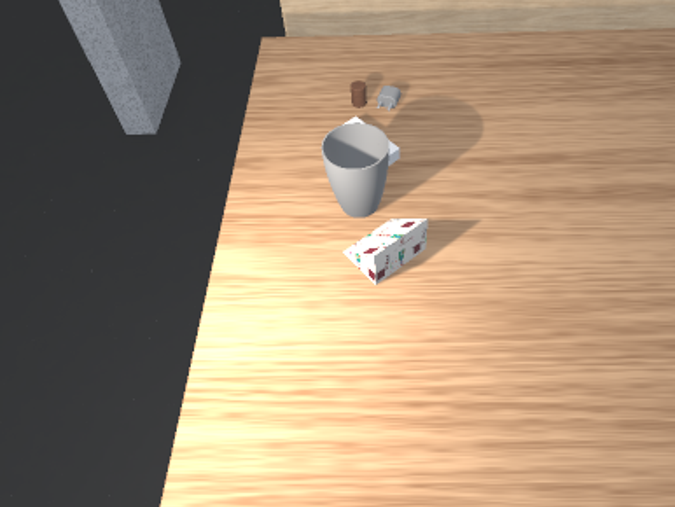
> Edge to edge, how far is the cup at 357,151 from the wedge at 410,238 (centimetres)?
2.5
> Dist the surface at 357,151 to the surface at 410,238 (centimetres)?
16.9
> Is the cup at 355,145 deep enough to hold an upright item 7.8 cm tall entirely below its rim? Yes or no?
yes
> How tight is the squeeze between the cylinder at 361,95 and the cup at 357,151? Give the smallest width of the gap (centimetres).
18.2
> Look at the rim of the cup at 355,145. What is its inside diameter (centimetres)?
8.9
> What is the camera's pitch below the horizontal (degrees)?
54
